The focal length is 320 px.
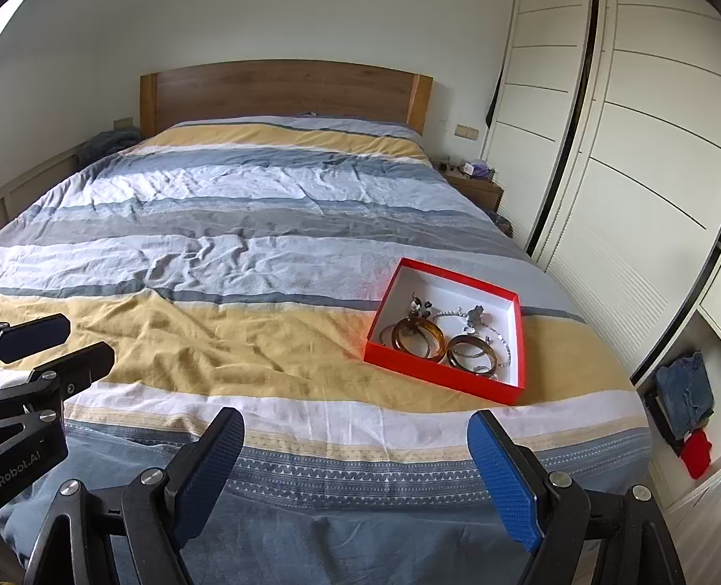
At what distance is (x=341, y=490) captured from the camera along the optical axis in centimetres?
24.4

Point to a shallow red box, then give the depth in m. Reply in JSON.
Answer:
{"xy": [440, 375], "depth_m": 0.361}

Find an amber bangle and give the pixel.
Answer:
[420, 337]

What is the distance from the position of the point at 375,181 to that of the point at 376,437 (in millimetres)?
927

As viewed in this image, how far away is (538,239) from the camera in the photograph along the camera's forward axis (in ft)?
5.03

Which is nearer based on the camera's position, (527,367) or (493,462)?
(493,462)

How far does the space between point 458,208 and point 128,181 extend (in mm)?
1128

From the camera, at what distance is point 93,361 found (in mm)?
113

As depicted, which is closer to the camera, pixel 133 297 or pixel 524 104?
pixel 133 297

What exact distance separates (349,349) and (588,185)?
1.40 metres

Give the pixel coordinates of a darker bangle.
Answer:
(472,357)

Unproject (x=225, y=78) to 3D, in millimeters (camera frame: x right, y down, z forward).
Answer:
(-814, -1348, 1523)

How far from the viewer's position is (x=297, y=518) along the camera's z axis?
0.21 metres

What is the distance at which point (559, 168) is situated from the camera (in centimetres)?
132.6

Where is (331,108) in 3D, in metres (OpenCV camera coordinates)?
(-0.172, -1.140, 1.737)

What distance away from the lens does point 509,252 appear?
723 mm

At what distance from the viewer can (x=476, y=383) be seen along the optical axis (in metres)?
0.35

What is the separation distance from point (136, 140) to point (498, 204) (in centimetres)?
239.2

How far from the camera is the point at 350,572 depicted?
0.579ft

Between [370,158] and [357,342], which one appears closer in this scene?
[357,342]
